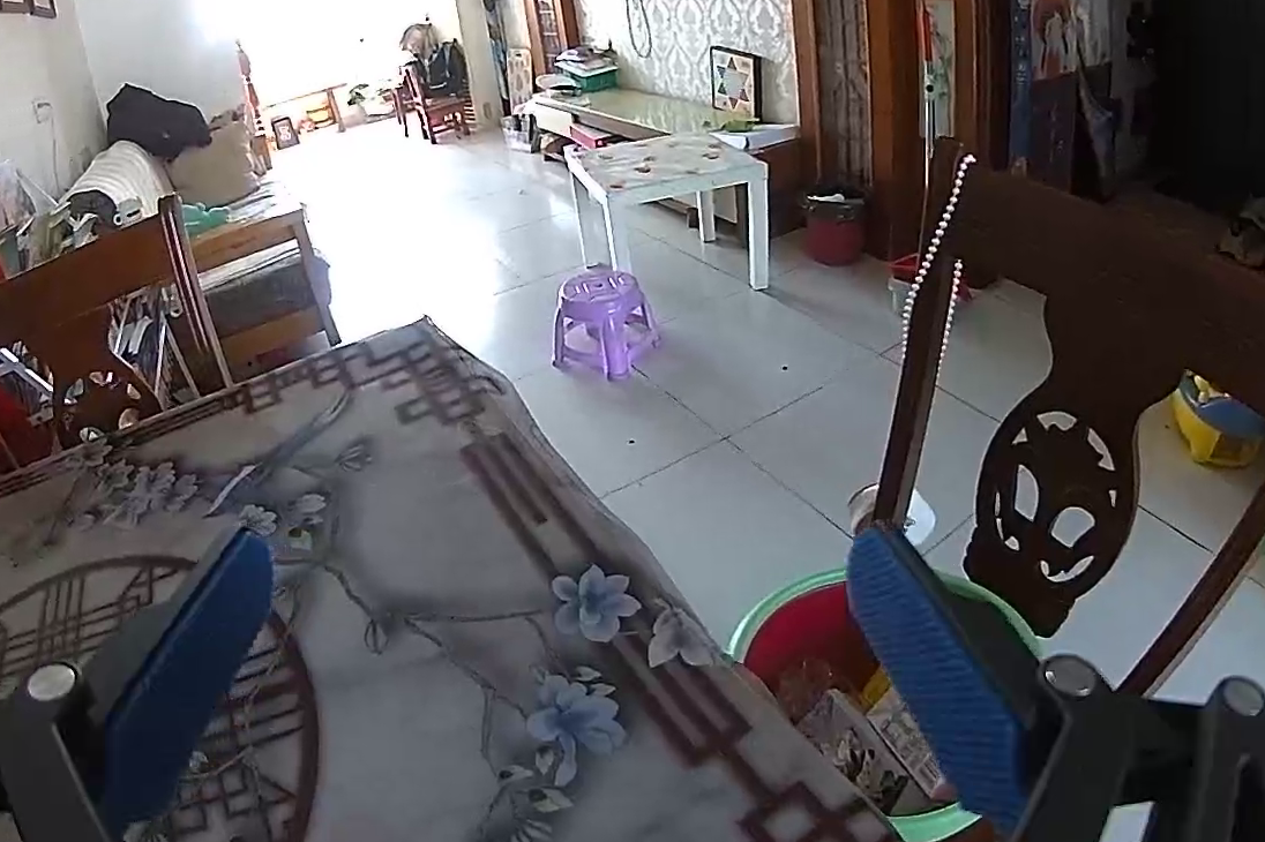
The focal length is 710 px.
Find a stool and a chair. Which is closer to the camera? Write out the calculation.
Stool: at (605, 323), depth ≈ 200.4 cm
Chair: at (1087, 436), depth ≈ 45.9 cm
Depths: 45.9 < 200.4
Answer: chair
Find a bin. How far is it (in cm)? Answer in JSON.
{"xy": [810, 678], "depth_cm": 52.0}
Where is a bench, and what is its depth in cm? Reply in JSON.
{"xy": [453, 644], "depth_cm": 42.7}
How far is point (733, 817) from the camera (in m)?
0.293
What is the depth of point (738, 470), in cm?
159.9
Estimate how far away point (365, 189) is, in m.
4.148
